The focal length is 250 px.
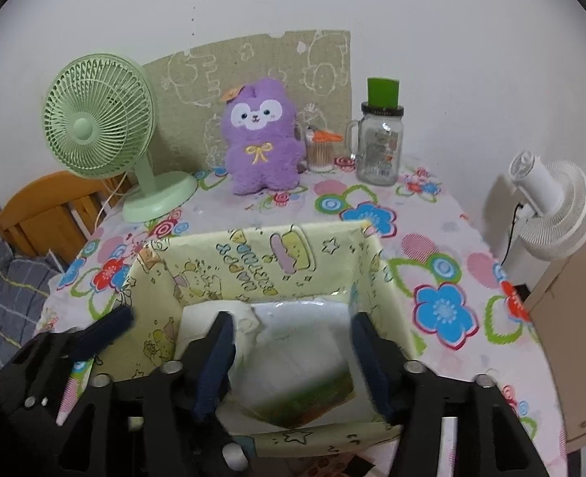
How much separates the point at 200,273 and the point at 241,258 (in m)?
0.04

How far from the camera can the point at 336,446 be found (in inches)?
3.18

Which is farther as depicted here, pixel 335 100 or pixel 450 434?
pixel 335 100

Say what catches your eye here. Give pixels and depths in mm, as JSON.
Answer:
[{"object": "yellow cartoon-print box", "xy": [253, 255], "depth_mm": 206}]

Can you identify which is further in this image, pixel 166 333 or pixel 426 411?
pixel 166 333

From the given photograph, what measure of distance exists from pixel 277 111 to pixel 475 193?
57.8 cm

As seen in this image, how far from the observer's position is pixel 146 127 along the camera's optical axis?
307mm

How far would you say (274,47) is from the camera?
1.259 feet

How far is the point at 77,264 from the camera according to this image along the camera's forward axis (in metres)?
0.34

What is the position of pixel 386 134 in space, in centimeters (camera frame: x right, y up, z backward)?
(14.9, 16.9, -36.3)

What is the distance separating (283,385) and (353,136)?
404 millimetres

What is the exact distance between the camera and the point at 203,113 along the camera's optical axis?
46.7 cm

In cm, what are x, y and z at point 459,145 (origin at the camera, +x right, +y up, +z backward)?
(40.6, 23.5, -49.5)

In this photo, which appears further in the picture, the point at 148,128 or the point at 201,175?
the point at 201,175

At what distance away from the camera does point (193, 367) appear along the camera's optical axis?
73 millimetres

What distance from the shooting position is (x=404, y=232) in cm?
32.3

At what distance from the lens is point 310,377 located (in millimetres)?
186

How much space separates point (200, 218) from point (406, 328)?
0.36 metres
